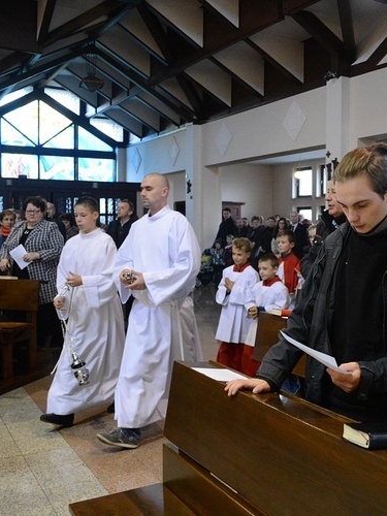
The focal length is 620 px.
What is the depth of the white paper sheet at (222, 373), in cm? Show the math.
Endpoints: (191, 367), (247, 378)
Actual span ~ 20.4 cm
Span in the image = sqrt((247 - 191)**2 + (378 - 367)**2) = 57 px
Distance from the camera = focal length * actual span / span in the image = 620 * 20.4 / 57 = 221.9 cm
